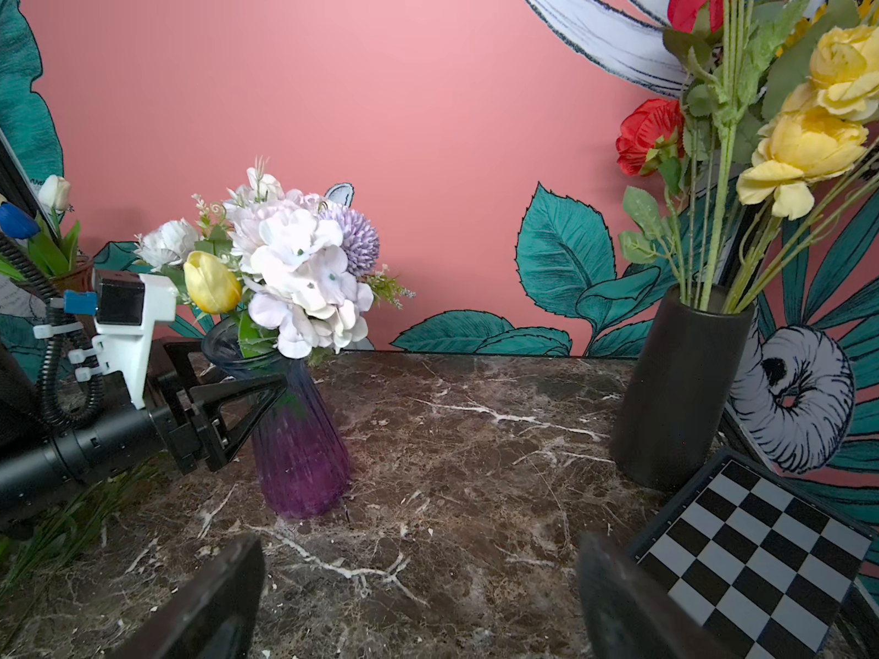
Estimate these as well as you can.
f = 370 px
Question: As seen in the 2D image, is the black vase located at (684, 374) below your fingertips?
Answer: No

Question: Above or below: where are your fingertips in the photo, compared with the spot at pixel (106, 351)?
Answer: Below

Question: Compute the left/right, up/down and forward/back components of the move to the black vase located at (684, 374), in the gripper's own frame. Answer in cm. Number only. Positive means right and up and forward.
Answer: (+26.0, -10.4, +25.0)

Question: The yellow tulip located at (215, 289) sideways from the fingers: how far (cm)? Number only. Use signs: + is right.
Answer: -14.4

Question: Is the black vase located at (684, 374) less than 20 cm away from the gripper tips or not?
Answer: No

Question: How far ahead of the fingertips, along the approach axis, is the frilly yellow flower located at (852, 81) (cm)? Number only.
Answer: 22.5

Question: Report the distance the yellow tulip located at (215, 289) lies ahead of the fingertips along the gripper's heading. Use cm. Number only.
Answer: 18.2

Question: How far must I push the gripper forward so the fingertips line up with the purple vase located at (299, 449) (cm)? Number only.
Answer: 23.4

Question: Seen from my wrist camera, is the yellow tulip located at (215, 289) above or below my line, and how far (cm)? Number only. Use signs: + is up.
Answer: +0.1

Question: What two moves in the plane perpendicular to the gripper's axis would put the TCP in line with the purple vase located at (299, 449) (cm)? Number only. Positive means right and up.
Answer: (-12.6, -18.2)

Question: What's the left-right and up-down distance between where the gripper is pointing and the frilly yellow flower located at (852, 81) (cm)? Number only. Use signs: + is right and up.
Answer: (+28.1, +12.1)

